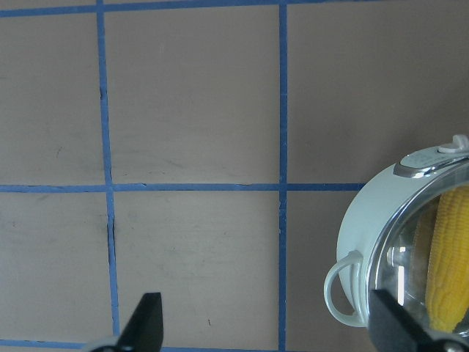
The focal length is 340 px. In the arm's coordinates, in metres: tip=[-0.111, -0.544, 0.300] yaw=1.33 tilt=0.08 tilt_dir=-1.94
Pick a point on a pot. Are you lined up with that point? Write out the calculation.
Pot: at (366, 219)
Spot straight below the gripper: (264, 199)
Error right in the picture ≈ 0.107 m
Error up in the picture ≈ -0.007 m
Picture right, in the arm's axes = (cos(yaw), sin(yaw)) = (cos(1.33), sin(1.33)) = (0.238, 0.971)
Picture up, in the arm's axes = (-sin(yaw), cos(yaw)) = (-0.971, 0.238)
Move = error right · picture right + error up · picture up = 0.107 · (0.238, 0.971) + (-0.007) · (-0.971, 0.238) = (0.032, 0.102) m
Goal = tip + move = (-0.111, -0.544) + (0.032, 0.102) = (-0.079, -0.442) m
Distance to move = √(0.032² + 0.102²) = 0.107 m
Lined up (within 0.02 m)? 0.107 ≥ 0.02, so no
